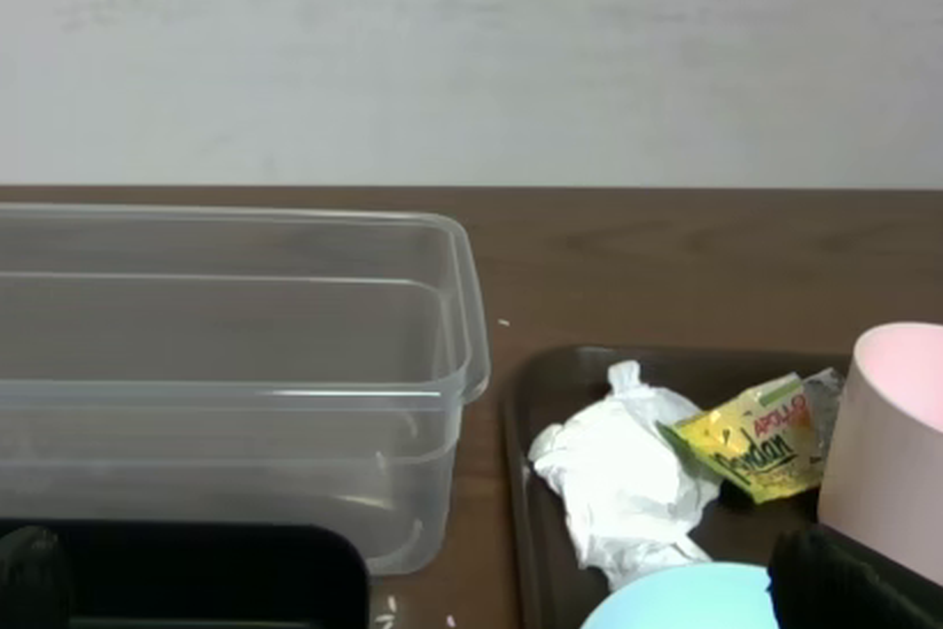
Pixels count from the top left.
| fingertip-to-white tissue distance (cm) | 23.5 |
